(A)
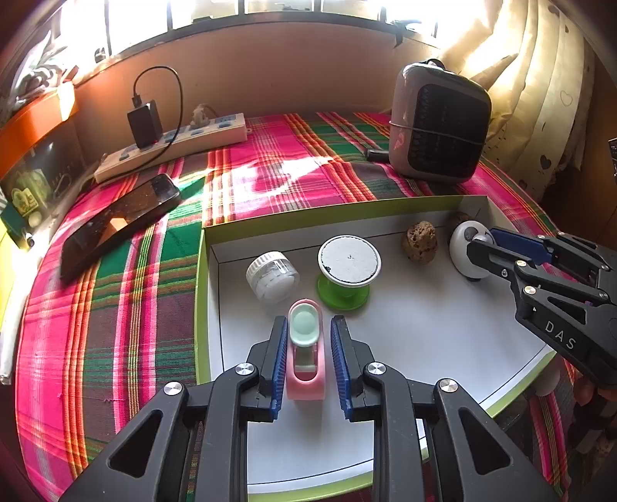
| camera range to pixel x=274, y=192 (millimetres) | 213 |
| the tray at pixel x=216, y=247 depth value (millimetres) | 145 |
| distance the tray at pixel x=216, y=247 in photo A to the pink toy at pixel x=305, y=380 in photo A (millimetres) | 98 |
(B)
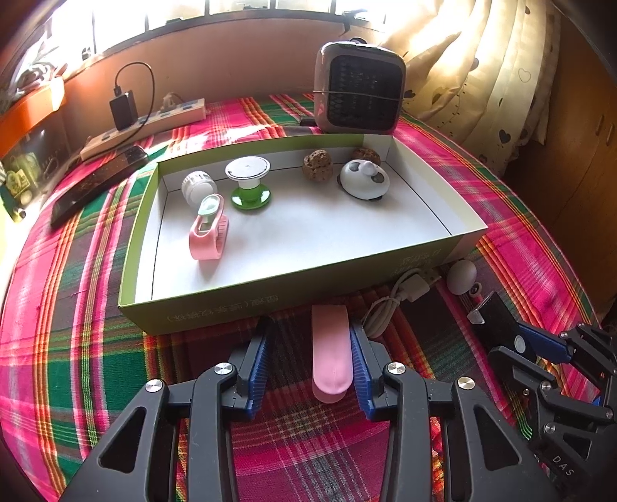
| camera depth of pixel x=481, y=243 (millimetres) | 184 |
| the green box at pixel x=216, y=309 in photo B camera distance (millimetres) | 107 |
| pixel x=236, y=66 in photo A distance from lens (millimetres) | 313 |
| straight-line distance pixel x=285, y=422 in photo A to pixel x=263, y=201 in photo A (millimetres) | 173 |
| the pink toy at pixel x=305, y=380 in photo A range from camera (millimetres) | 95 |
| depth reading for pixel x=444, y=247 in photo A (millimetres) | 173 |
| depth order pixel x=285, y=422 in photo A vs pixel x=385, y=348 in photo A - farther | pixel x=385, y=348 in photo A |
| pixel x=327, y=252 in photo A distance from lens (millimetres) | 126 |
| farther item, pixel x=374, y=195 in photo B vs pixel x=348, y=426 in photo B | pixel x=374, y=195 in photo B |
